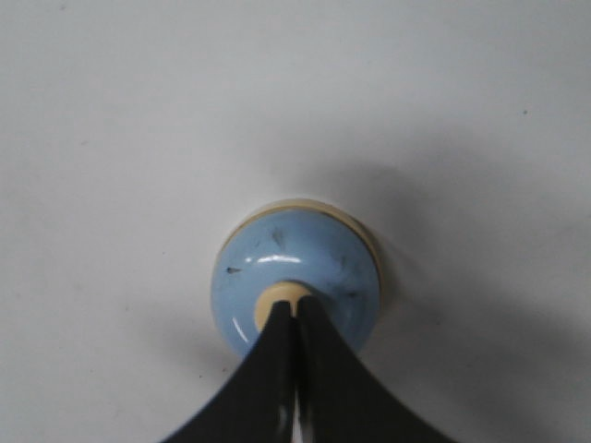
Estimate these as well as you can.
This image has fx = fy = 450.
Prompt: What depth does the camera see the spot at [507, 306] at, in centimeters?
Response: around 17.2 cm

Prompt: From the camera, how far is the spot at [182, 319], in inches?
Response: around 7.3 in

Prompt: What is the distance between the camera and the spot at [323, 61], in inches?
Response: around 6.7 in

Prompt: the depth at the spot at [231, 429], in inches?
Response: around 2.5 in

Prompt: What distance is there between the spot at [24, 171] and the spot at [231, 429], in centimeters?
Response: around 16.3 cm

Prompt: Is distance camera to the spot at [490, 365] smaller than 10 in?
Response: yep

